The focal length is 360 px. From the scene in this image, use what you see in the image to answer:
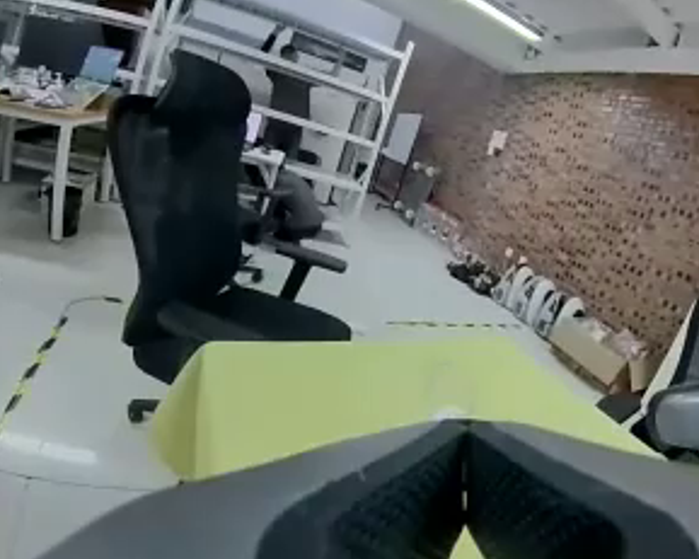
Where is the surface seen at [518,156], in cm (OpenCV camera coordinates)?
(177.6, -134.2, 347.8)

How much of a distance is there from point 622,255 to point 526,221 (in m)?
1.180

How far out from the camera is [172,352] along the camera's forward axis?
90.8 cm

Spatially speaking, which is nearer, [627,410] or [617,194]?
[627,410]

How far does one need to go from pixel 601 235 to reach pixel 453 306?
1.361 metres

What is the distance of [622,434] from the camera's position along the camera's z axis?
485 millimetres

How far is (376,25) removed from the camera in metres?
4.824

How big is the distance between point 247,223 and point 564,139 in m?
2.904

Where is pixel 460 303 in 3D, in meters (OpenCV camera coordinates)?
(0.893, 0.207, 2.878)

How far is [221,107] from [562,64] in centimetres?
362.6

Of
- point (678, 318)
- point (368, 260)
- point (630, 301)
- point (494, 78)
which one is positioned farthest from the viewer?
point (494, 78)

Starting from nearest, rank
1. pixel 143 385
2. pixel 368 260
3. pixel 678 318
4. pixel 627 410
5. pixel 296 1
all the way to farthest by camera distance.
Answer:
pixel 627 410, pixel 143 385, pixel 678 318, pixel 368 260, pixel 296 1

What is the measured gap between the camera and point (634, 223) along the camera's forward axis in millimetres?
2155

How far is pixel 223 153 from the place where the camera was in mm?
1030

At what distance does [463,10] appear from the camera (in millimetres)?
3117

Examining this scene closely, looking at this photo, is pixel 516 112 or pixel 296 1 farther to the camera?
pixel 296 1

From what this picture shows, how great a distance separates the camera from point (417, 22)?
3297mm

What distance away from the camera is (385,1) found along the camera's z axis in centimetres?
303.0

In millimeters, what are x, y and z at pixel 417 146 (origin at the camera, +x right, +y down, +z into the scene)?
(1033, -2168, 5623)

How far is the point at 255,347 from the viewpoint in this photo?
549mm

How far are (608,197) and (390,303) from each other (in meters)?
1.978

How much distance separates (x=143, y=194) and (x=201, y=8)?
18.011ft

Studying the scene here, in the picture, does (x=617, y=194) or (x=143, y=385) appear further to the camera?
(x=617, y=194)
